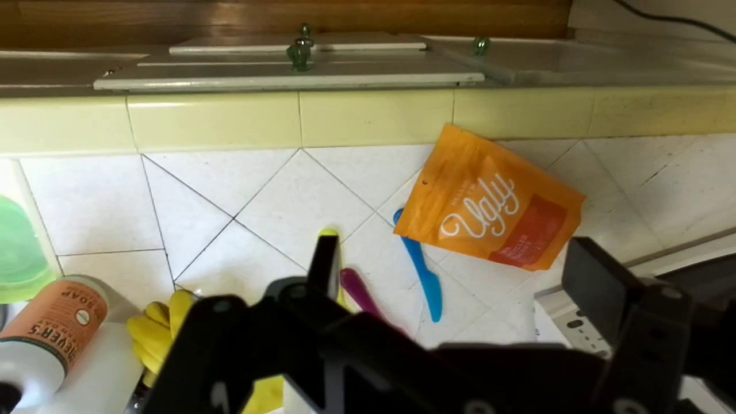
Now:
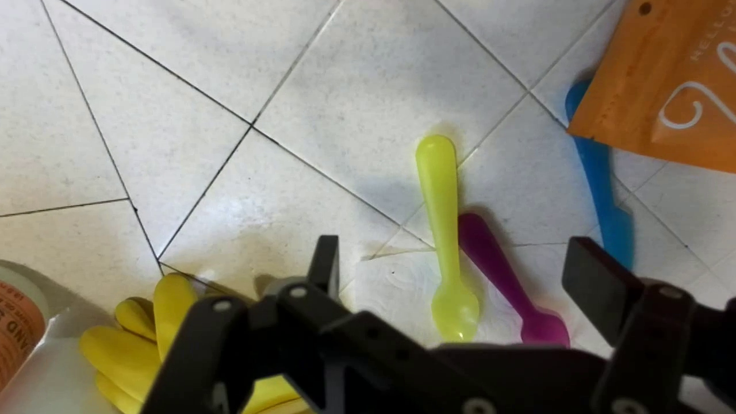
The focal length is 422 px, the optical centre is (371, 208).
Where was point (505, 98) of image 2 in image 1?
[363, 213]
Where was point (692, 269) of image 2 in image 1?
[480, 308]
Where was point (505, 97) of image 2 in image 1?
[363, 213]
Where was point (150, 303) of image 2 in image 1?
[166, 306]
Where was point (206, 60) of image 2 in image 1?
[214, 188]
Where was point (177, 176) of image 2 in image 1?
[192, 239]
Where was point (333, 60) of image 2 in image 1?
[277, 192]
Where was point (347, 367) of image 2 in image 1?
on the gripper
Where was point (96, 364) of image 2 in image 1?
[133, 337]
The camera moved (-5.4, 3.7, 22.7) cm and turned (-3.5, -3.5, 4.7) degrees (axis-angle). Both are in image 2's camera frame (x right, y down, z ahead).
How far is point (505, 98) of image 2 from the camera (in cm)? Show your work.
Same point in image 1: (363, 213)
Lens distortion: small
With the camera's turn undone = (363, 213) rotated by (3.5, 3.5, -4.7) degrees = (388, 187)
Parallax in x = 388 - 505 = -117 px
Pixels from centre = 388 - 371 = 17 px
Depth = (focal length * move right - pixels from centre * move ahead) / parallax = (422 * (-5.4) - 17 * 22.7) / (-117) = (-2278.8 - 385.9) / (-117) = -2664.7 / (-117) = 22.8 cm
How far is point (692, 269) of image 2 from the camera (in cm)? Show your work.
Same point in image 1: (480, 308)
Lens distortion: small
With the camera's turn undone = (480, 308) rotated by (3.5, 3.5, -4.7) degrees = (513, 272)
Parallax in x = 513 - 692 = -179 px
Pixels from centre = 513 - 371 = 142 px
Depth = (focal length * move right - pixels from centre * move ahead) / parallax = (422 * (-5.4) - 142 * 22.7) / (-179) = (-2278.8 - 3223.4) / (-179) = -5502.2 / (-179) = 30.7 cm
